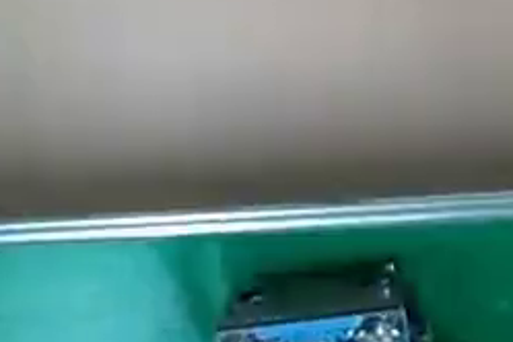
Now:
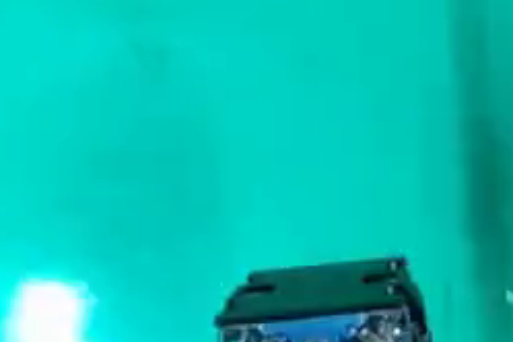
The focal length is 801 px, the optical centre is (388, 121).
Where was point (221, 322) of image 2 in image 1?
moved
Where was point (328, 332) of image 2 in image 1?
moved
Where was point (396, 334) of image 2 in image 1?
moved
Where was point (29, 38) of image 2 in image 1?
out of view
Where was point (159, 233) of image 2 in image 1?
out of view
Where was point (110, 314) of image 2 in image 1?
out of view
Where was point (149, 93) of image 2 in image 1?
out of view
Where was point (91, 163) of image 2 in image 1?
out of view
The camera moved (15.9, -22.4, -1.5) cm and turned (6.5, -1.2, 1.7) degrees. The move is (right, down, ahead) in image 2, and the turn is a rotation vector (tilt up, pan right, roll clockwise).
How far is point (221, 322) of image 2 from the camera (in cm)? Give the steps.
In image 1: it moved, so can't triangulate
Depth: about 13.4 cm
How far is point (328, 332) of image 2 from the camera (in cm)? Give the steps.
In image 1: it moved, so can't triangulate
Depth: about 13.0 cm
